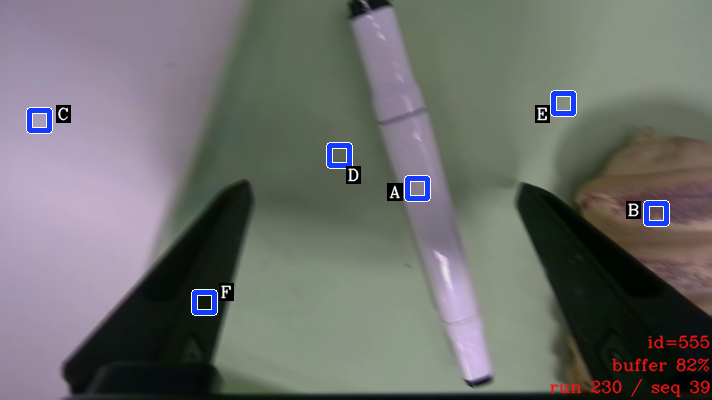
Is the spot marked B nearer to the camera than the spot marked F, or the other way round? The spot marked F.
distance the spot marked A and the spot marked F 0.076 m.
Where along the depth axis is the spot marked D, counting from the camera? 0.131 m.
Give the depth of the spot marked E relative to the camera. 0.128 m.
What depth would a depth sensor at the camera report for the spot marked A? 0.125 m.
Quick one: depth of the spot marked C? 0.127 m.
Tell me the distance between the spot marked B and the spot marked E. 0.047 m.
